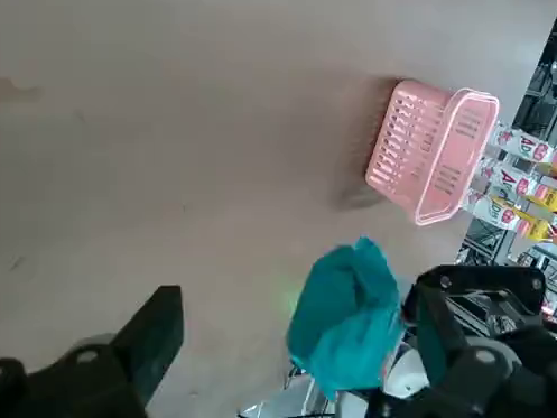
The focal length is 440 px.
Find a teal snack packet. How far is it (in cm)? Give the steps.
Location: (345, 317)
Edges: (319, 389), (379, 249)
Size in pixels = √((379 - 319)² + (389 - 249)²) = 152 px
Real size ≈ 7.3 cm
Distance = focal length × real size / size in pixels = 440 × 7.3 / 152 = 21.1 cm
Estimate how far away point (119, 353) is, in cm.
10.6
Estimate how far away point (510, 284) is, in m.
0.271
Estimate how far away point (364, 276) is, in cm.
21.3
